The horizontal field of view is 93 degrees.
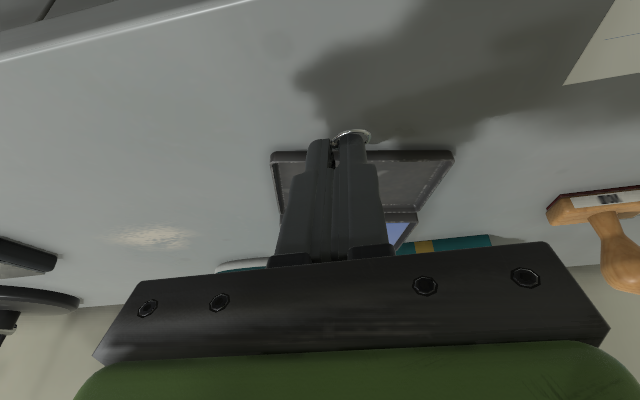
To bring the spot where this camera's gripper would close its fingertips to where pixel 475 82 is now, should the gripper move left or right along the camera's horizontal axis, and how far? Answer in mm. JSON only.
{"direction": "right", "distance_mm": 62}

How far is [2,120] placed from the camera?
0.15 m

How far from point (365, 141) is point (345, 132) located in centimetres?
1.5

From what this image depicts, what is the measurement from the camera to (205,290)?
0.07 metres

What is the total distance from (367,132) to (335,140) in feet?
0.05

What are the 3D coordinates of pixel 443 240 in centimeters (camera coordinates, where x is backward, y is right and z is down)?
(-31.9, 12.9, 4.2)

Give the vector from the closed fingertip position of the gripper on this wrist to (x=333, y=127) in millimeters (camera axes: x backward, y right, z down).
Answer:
(-12, -3, -20)

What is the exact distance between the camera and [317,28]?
11.6 cm

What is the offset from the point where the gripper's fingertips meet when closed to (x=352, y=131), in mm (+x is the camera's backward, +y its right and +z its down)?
(18, 4, -11)

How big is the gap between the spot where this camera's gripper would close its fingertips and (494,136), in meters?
0.10

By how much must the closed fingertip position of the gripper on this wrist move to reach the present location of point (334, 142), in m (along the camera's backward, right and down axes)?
(0.011, -0.003, -0.008)

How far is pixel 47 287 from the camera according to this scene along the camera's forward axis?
0.44 metres

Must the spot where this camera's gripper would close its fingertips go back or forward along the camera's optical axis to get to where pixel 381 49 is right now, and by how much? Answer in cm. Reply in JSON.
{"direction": "back", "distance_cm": 2.8}

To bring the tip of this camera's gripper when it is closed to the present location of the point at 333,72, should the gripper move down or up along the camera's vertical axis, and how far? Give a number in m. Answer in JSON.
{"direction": "up", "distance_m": 0.036}

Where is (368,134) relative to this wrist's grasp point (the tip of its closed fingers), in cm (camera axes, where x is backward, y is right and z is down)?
(1.4, 1.2, -1.1)

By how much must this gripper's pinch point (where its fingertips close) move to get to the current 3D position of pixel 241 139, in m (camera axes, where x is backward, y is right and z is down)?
(-0.018, -0.053, -0.015)

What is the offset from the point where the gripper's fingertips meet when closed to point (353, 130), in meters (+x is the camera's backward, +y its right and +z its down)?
(0.018, 0.005, -0.012)

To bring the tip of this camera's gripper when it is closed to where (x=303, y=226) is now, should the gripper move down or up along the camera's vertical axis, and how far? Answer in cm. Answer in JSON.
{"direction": "down", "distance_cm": 2.7}

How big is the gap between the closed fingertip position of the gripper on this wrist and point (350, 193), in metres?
0.05
